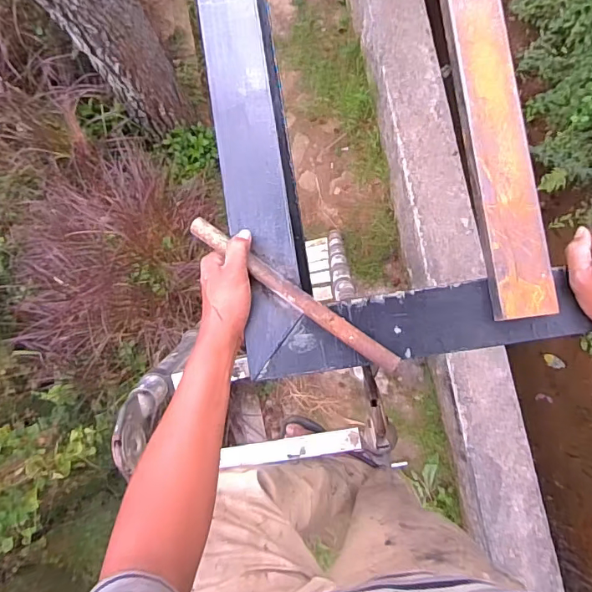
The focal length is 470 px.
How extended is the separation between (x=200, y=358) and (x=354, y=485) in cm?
57.6

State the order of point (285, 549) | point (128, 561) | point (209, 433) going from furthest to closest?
point (285, 549) → point (209, 433) → point (128, 561)

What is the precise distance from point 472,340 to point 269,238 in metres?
0.259

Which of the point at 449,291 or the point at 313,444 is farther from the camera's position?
the point at 313,444

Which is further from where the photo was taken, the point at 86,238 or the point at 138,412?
the point at 86,238

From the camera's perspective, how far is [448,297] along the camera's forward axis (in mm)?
534

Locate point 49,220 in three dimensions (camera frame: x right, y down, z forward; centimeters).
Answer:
(-127.3, -39.1, 245.4)

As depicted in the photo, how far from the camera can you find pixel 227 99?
580mm

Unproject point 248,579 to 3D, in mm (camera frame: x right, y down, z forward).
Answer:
(-65, 394, 658)

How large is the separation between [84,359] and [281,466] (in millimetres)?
1852

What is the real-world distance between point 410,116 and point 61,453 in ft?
7.977

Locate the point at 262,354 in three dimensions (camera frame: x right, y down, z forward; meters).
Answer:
(-0.039, 0.068, 0.550)

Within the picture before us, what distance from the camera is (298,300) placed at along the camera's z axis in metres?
0.531

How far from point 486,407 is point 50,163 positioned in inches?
102.35

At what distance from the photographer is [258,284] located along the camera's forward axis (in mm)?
554

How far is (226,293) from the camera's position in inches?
20.76

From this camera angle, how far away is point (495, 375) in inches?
94.74

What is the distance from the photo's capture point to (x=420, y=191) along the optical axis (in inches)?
96.93

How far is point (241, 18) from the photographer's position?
0.586 metres

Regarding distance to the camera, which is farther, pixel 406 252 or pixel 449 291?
pixel 406 252

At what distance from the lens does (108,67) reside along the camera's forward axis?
2.256 m

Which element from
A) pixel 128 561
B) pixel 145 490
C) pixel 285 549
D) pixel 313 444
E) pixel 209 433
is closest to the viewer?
pixel 128 561

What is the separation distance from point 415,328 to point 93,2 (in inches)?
77.46
